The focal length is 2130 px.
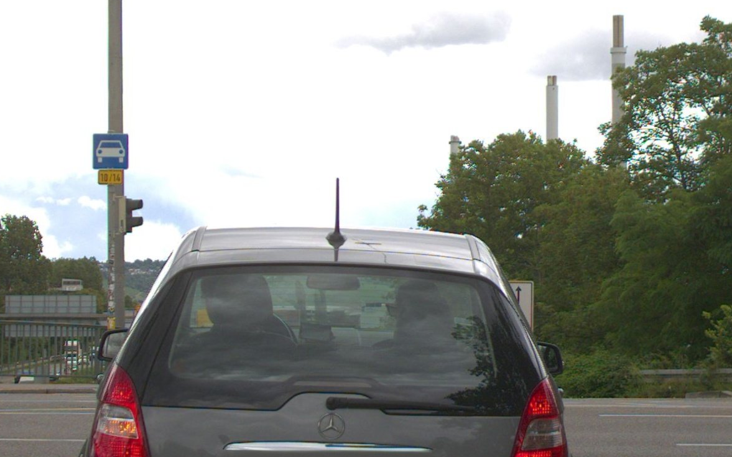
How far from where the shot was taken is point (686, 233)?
52859mm

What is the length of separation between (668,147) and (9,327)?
36.4 metres

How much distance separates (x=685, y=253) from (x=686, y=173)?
12341mm

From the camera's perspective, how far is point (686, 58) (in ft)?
219

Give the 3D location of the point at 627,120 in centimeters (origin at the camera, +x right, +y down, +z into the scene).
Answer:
(832, -340, 6763)

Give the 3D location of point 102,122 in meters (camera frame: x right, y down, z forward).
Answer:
(-4.39, -1.75, 35.65)

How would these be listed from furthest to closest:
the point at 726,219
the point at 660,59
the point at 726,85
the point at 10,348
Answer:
1. the point at 660,59
2. the point at 726,85
3. the point at 726,219
4. the point at 10,348

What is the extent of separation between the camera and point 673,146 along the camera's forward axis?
66421mm

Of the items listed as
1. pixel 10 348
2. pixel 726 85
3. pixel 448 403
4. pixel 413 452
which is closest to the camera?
pixel 413 452

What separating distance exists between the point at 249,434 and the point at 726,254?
4786cm

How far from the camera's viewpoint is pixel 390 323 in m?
6.65

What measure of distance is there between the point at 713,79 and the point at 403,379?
6307 centimetres

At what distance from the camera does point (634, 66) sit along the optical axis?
68297 millimetres

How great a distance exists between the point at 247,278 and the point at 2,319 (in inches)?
1097

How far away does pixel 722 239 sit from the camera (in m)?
53.0

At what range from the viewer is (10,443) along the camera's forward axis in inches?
634

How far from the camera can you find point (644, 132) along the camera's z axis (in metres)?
65.7

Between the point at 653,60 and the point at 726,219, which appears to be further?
the point at 653,60

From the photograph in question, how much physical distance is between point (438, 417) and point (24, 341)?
92.8 ft

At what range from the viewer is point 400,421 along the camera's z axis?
21.6 ft

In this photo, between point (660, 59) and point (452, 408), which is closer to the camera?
point (452, 408)

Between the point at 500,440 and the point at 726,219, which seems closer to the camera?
the point at 500,440

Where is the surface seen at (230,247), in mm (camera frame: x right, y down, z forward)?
(-442, 63, 6951)
